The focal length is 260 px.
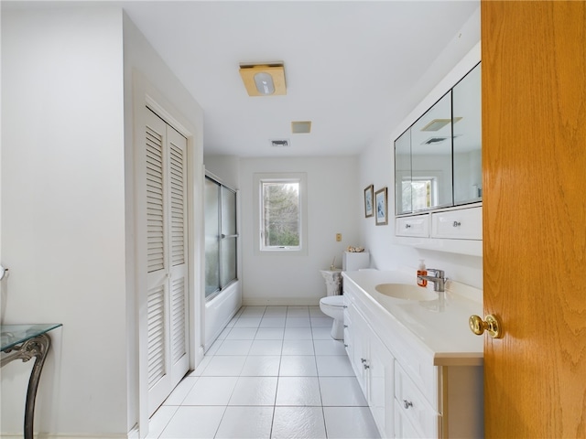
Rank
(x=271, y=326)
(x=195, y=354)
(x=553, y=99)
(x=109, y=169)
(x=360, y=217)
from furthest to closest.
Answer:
(x=360, y=217)
(x=271, y=326)
(x=195, y=354)
(x=109, y=169)
(x=553, y=99)

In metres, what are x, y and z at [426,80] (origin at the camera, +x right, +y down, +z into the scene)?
(0.95, -1.00, 1.88)

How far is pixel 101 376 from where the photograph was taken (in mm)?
1316

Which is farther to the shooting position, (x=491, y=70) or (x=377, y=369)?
(x=377, y=369)

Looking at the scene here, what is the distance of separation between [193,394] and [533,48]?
96.3 inches

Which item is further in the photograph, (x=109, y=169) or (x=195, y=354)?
(x=195, y=354)

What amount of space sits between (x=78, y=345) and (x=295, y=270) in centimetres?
297

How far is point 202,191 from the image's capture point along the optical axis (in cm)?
246

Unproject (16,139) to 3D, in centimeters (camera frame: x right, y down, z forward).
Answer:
(-137, -40, 131)

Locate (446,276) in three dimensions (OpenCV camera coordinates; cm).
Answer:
(96, 36, 166)

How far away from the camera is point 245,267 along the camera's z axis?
407 cm

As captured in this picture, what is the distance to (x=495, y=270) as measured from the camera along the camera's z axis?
74 cm

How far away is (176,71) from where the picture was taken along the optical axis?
1.84 metres

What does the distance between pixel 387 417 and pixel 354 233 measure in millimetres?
2925

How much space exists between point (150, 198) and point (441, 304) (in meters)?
1.79

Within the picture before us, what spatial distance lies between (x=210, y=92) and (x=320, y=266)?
282 cm

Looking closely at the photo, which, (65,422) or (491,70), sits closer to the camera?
(491,70)

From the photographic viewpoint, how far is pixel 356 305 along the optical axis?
74.2 inches

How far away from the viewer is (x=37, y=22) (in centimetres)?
133

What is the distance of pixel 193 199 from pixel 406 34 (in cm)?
186

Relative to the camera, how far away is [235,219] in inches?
156

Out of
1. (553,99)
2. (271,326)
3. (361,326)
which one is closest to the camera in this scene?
(553,99)

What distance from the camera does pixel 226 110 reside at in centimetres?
243
